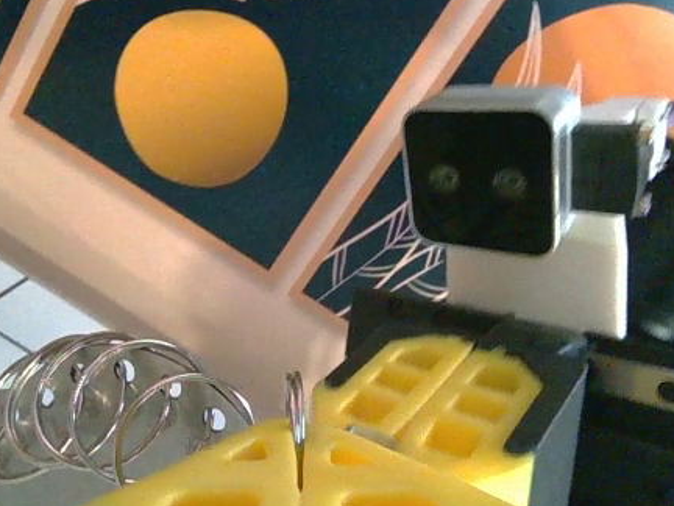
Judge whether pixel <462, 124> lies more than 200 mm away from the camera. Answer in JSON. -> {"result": false}
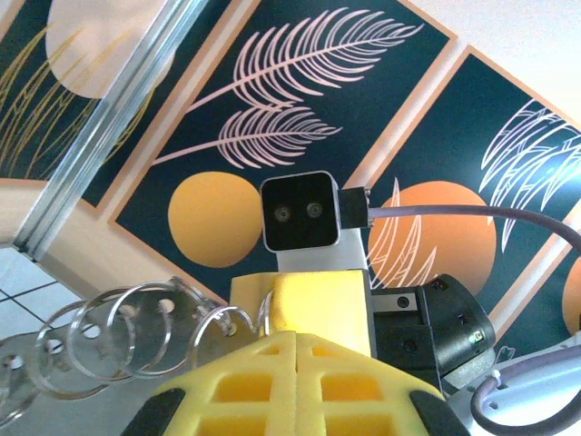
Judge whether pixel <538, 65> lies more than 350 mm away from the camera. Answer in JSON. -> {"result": true}
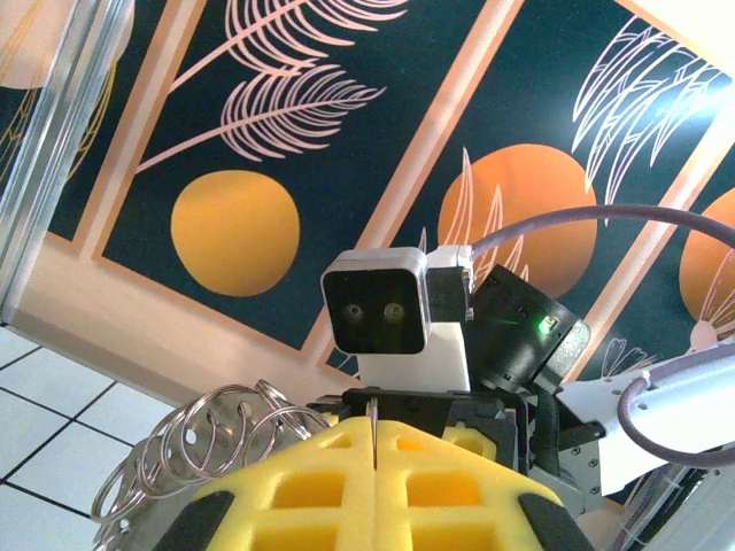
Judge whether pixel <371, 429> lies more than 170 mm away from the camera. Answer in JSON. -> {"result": false}
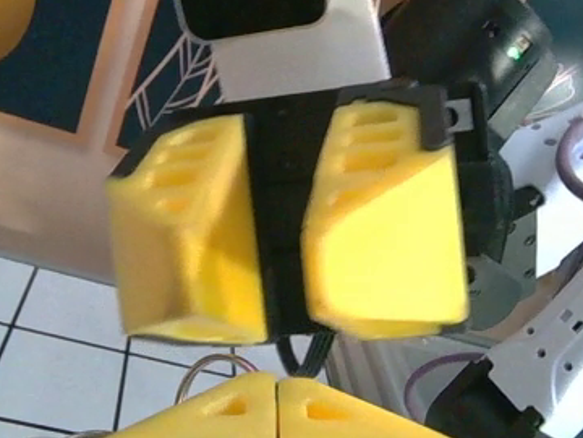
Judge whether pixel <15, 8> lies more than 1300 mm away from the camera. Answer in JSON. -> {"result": false}
